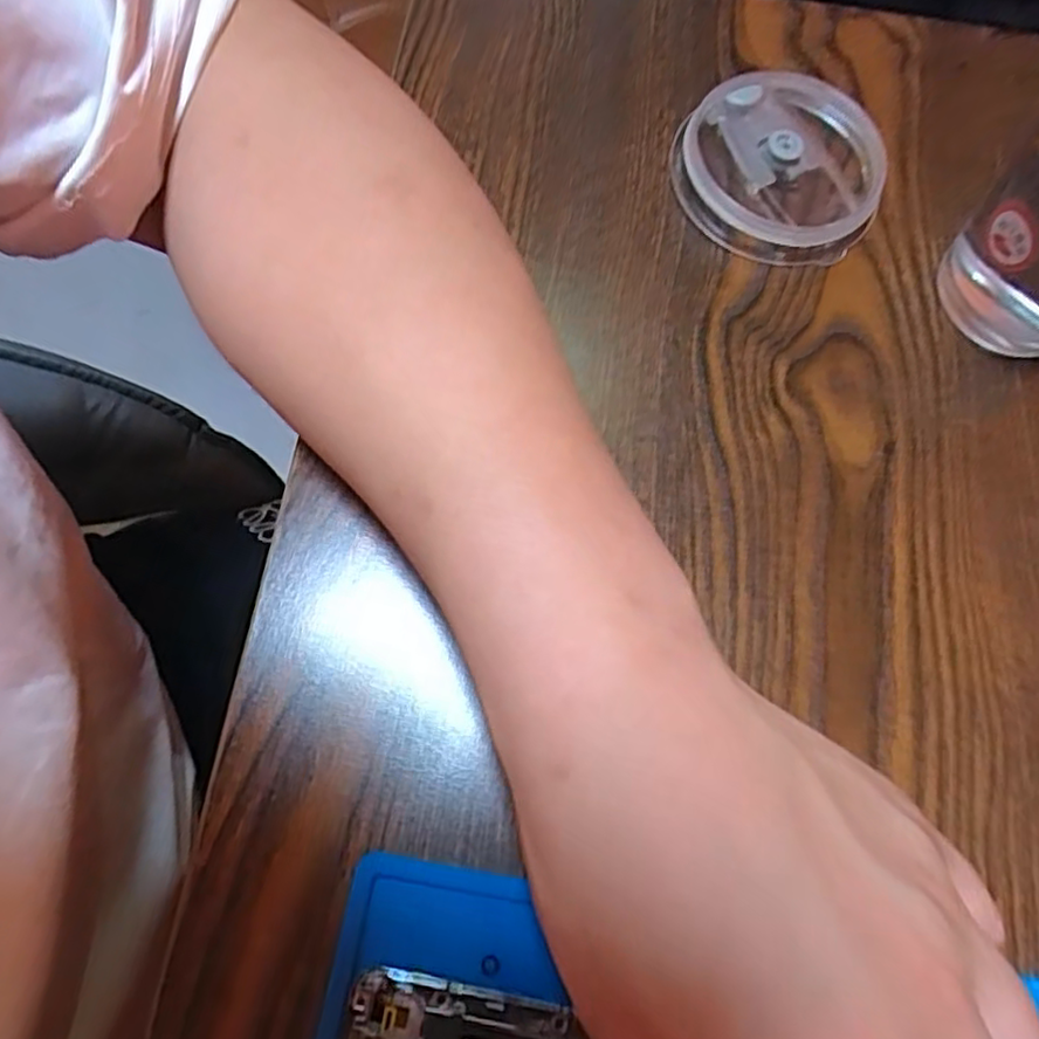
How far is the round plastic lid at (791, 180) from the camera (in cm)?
30.2
